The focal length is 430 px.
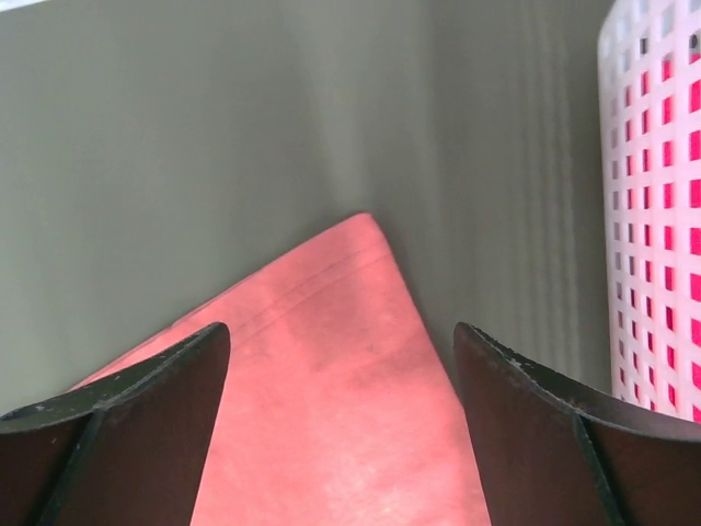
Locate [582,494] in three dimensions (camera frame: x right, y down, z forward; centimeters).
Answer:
(3.7, 3.7, 6.8)

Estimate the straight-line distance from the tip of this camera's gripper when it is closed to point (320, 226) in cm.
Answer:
4.2

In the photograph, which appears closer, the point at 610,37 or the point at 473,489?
the point at 610,37

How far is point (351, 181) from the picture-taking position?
6.58 inches

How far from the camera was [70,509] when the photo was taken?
6.4cm

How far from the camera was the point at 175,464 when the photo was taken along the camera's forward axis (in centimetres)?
10.1

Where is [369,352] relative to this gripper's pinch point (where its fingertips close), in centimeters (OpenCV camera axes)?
(1.1, 1.4, 2.5)

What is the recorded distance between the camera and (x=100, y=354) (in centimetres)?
17.7

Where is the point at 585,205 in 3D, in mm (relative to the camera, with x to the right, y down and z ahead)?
(92, -24, 167)

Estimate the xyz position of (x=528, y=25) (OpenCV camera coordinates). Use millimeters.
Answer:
(67, -90, 159)

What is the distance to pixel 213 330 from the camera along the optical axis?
0.129 m

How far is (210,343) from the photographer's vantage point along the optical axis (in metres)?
0.126

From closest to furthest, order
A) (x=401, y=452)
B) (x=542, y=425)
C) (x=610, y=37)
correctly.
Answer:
(x=542, y=425) < (x=610, y=37) < (x=401, y=452)

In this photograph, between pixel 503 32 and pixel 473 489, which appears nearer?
pixel 503 32

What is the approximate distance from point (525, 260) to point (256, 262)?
107 millimetres

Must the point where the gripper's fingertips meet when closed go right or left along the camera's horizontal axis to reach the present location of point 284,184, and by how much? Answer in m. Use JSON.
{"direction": "left", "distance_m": 0.022}

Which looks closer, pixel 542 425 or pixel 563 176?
pixel 542 425

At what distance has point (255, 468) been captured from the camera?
181 mm

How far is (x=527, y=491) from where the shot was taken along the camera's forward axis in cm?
8.8

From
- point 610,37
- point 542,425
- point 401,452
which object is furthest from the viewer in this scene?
point 401,452

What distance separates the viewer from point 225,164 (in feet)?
0.548

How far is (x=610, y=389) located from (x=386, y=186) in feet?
0.409

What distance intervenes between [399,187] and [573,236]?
0.071 m

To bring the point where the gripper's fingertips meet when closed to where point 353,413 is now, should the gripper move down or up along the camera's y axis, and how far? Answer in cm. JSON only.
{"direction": "down", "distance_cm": 4.1}

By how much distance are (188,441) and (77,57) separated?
15.0 cm

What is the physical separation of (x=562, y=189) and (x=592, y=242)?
0.025 metres

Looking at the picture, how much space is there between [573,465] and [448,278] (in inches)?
4.11
